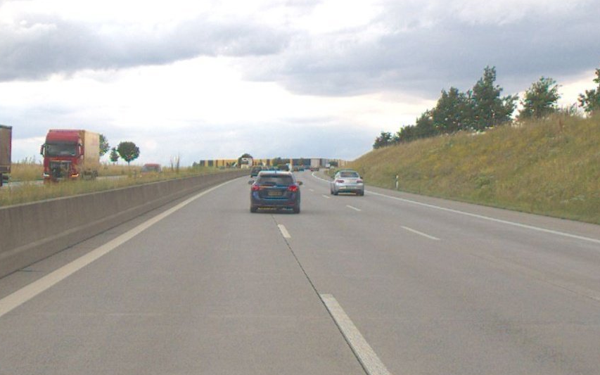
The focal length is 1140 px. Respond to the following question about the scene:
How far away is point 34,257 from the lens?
1802cm

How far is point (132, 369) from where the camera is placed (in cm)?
872

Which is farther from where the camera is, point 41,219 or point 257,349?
point 41,219

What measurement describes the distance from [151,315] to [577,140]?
205 ft

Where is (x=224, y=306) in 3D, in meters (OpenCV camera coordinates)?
(-0.85, 1.28, 12.88)

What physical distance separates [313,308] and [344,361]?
11.4ft

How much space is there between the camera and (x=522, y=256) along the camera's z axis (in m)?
20.7

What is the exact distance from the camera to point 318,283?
50.7 feet

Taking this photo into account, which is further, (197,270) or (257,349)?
(197,270)

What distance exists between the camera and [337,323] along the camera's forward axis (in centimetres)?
1150

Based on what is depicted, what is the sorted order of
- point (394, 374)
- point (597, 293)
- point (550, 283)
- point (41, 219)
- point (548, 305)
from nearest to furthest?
point (394, 374) → point (548, 305) → point (597, 293) → point (550, 283) → point (41, 219)

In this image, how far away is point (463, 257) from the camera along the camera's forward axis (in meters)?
20.9

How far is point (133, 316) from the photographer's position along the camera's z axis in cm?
1179

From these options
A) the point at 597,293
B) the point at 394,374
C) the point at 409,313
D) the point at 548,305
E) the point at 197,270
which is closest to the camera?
the point at 394,374

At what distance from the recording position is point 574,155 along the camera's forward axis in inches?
2573

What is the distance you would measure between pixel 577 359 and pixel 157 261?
10.5m

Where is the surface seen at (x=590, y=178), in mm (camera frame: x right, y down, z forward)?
(13912, -430, 54620)

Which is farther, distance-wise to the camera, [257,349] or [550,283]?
[550,283]

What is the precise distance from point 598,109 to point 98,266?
64388 millimetres

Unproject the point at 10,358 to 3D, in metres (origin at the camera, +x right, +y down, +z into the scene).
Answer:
(-2.33, 1.31, 9.15)

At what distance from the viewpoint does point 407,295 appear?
14.3 meters

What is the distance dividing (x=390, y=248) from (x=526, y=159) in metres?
52.3

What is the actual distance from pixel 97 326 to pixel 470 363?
3.76m
